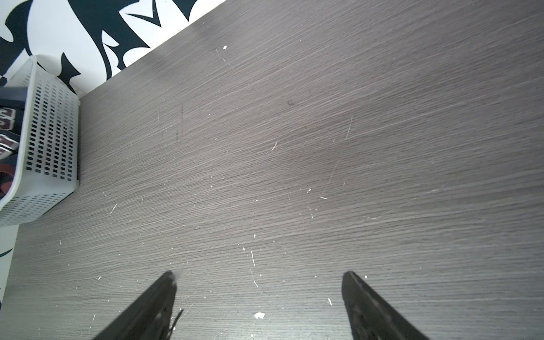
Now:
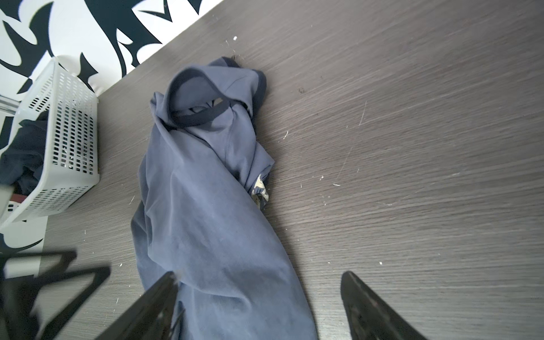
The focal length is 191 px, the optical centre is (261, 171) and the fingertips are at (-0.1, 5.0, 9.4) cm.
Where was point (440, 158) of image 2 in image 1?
[421, 174]
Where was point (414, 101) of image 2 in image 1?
[397, 118]
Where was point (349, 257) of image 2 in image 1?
[335, 270]
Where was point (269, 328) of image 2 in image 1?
out of view
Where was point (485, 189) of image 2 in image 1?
[461, 205]
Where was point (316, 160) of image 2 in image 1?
[303, 172]
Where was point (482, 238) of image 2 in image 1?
[459, 252]
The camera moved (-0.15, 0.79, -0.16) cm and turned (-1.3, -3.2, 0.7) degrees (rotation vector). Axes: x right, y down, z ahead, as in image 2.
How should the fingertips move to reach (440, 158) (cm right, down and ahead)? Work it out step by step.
Match in image 1: (421, 174)
Lens distortion: small, but non-square pixels can throw off triangulation
Depth ≈ 17.6 cm
Right of the camera = (x - centre x) * depth / focal length = (440 - 261) * 17.6 / 191 = 16.5 cm
Down from the camera = (y - centre y) * depth / focal length = (158 - 171) * 17.6 / 191 = -1.2 cm
From the fingertips = (right, down, depth) - fingertips = (16.5, -1.2, 17.6) - (-0.1, 5.0, 9.4) = (16.6, -6.2, 8.2) cm
Is that point where the fingertips would close? no
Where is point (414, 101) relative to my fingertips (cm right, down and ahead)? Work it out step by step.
Match in image 1: (397, 118)
Lens distortion: small
Without the rotation = (397, 118) rotated by (1.3, 3.2, -0.7) degrees = (414, 109)
Parallax in y = 109 - 101 = 8 px, too small to triangulate
Depth ≈ 19.4 cm
Right of the camera ≈ 15.7 cm
Down from the camera ≈ -6.7 cm
From the fingertips = (right, down, depth) - fingertips = (15.7, -6.7, 19.4) - (-0.1, 5.0, 9.4) = (15.8, -11.7, 10.0) cm
Is that point where the fingertips would close? no
